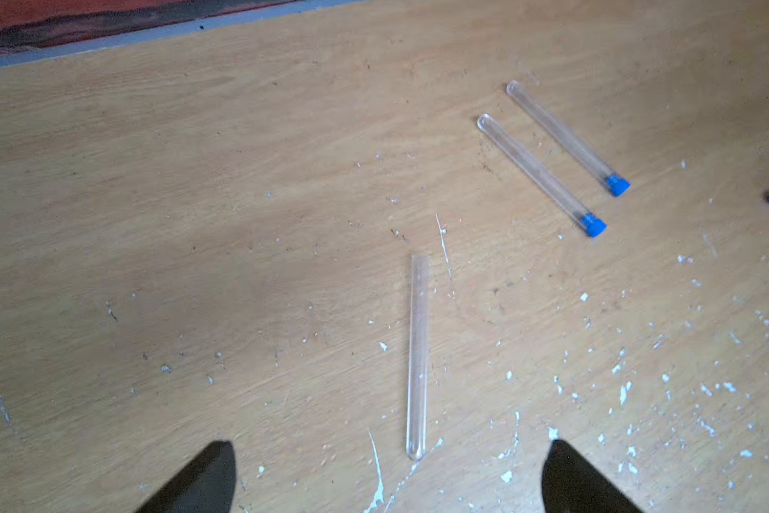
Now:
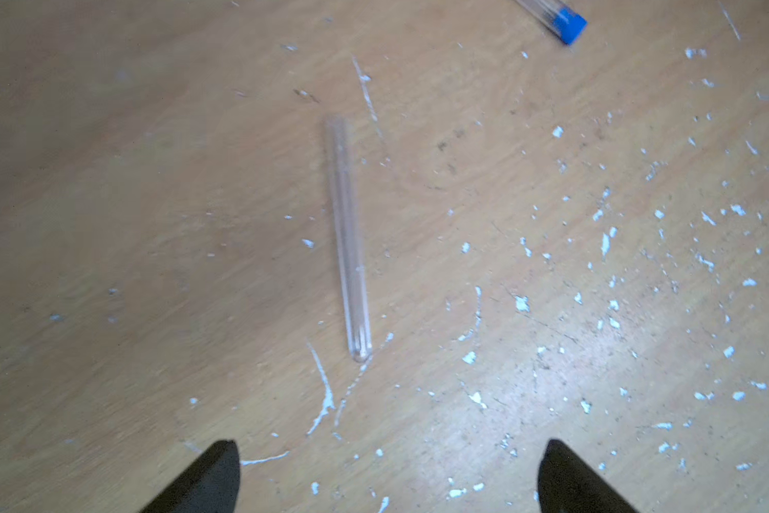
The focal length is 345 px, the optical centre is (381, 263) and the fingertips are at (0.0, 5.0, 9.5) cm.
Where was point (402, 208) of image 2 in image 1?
[461, 332]
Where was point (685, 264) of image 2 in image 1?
[690, 426]
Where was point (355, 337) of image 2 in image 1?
[412, 437]
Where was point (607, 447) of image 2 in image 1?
out of view
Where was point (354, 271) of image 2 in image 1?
[418, 377]
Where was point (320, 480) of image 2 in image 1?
out of view
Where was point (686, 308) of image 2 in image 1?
[694, 467]
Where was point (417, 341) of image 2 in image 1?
[463, 451]
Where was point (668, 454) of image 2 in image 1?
out of view
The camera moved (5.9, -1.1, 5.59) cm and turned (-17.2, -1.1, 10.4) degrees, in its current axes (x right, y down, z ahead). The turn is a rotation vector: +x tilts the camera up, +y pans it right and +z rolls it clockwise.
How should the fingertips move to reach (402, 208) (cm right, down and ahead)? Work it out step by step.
Match in image 1: (461, 332)
Lens distortion: small
Without the rotation = (461, 332) rotated by (17.2, 1.1, -10.4) degrees = (469, 212)
Disparity in x = 469 - 402 = 67 px
Pixels from centre = 469 - 381 = 88 px
Depth = (focal length · move right - pixels from centre · move ahead) / disparity = (345 · 5.9 - 88 · 5.59) / 67 = (2035.5 - 491.92) / 67 = 1543.58 / 67 = 23.0 cm
Right of the camera ≈ 1.4 cm
Down from the camera ≈ -3.5 cm
Offset = (right, down, depth) - fingertips = (1.4, -3.5, 23.0) - (0.0, 5.0, 9.5) = (1.4, -8.5, 13.5) cm
Is that point where the fingertips would close? no
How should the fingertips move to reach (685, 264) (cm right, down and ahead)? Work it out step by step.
Match in image 1: (690, 426)
Lens distortion: small, but non-square pixels can throw off triangulation
Depth ≈ 24.6 cm
Right of the camera = (x - centre x) · depth / focal length = (685 - 381) · 24.6 / 345 = 21.7 cm
Down from the camera = (y - centre y) · depth / focal length = (264 - 263) · 24.6 / 345 = 0.1 cm
Offset = (right, down, depth) - fingertips = (21.7, 0.1, 24.6) - (0.0, 5.0, 9.5) = (21.7, -4.9, 15.1) cm
Is that point where the fingertips would close? no
